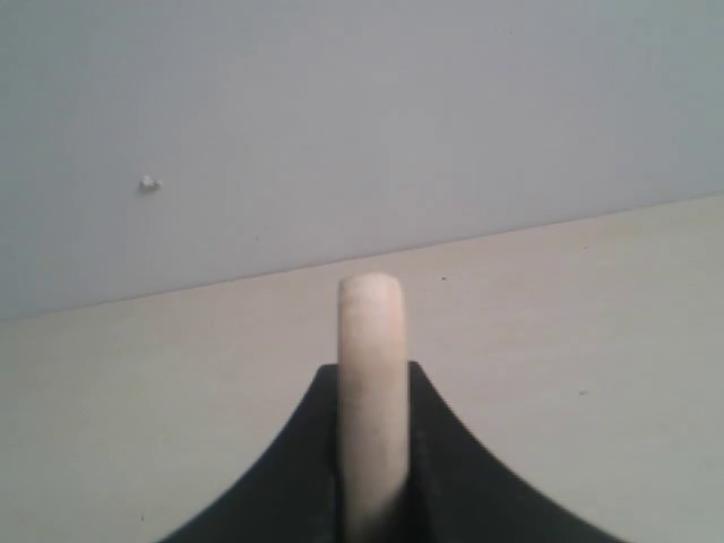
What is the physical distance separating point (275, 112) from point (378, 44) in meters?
0.111

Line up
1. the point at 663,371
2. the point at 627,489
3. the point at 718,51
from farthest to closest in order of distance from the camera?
the point at 718,51 > the point at 663,371 > the point at 627,489

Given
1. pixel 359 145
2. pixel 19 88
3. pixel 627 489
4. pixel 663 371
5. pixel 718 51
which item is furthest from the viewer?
pixel 19 88

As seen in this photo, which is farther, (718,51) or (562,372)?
(718,51)

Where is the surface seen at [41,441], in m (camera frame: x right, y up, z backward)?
(-0.261, -0.158, -0.462)

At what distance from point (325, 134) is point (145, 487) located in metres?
0.309

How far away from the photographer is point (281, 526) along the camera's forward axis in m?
0.067

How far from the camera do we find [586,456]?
29.2cm

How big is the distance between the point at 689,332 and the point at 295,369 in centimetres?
27.0

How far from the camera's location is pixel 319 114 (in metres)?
0.487

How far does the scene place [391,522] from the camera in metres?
0.084

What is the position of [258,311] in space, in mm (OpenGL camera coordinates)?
(-96, -59, -530)

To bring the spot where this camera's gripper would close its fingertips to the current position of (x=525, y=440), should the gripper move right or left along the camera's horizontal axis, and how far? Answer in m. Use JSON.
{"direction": "right", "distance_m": 0.091}

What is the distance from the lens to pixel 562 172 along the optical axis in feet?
1.545

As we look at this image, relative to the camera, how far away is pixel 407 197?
0.512 metres

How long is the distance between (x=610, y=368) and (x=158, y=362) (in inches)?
14.79

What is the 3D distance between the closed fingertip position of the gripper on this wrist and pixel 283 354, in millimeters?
348

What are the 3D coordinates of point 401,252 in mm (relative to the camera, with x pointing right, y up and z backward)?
(40, -3, -539)

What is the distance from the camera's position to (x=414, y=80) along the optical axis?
455 mm

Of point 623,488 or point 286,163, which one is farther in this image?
point 286,163

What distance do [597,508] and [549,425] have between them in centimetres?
5.4

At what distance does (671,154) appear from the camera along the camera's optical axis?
1.464 feet

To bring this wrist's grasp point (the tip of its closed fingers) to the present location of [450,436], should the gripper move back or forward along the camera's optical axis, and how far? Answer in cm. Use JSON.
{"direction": "back", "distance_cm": 2.9}

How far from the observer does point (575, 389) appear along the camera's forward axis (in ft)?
1.087

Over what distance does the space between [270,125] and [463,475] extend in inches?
18.00

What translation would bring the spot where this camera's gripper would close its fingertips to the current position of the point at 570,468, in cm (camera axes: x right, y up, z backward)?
(10.7, -7.9, -16.9)

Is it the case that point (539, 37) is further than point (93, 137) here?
No
